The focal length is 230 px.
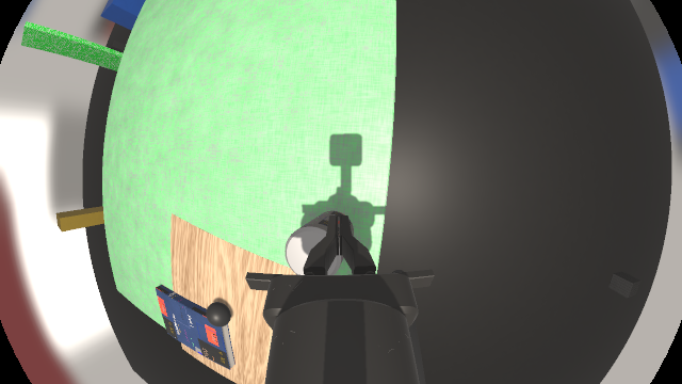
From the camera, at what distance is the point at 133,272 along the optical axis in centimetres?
49.5

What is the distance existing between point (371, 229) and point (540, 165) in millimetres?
1421

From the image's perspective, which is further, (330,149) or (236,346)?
(236,346)

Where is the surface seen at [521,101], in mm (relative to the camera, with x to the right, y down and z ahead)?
(1141, -569, 1032)

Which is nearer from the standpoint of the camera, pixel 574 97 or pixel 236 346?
pixel 236 346

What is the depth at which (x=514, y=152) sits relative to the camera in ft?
3.520

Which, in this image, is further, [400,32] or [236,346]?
[400,32]

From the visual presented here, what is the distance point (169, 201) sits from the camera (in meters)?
0.425

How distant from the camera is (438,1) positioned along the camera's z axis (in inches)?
41.82

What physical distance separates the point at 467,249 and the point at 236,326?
4.068 feet

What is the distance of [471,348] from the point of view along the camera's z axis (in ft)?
3.901

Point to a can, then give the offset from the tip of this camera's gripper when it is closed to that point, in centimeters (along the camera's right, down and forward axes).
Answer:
(308, 240), offset (-3.3, 2.5, 6.0)

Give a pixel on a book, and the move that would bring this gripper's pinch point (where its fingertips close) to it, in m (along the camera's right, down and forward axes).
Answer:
[195, 328], offset (-0.364, 0.315, 0.237)

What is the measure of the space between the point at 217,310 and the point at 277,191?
0.935 feet

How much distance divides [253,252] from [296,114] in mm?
259

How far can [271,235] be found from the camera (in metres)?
0.380

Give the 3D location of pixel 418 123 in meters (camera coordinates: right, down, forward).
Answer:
(0.430, -0.382, 1.172)

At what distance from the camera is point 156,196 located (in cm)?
43.6

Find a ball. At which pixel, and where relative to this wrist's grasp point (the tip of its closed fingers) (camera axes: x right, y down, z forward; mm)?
[218, 314], offset (-248, 222, 191)

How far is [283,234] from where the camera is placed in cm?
37.5
